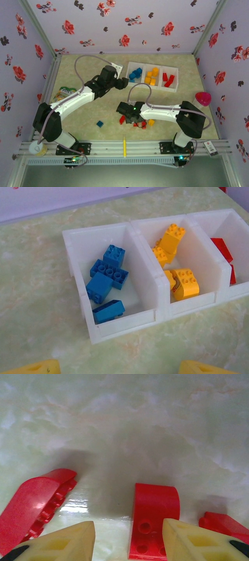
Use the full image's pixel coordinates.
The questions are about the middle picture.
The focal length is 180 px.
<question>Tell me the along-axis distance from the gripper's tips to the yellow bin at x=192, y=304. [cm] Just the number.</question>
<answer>19.9</answer>
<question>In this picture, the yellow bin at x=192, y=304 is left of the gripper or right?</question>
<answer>right</answer>
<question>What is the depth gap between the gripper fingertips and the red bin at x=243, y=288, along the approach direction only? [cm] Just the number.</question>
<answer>24.3</answer>
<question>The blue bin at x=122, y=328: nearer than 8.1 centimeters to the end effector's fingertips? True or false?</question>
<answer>false</answer>
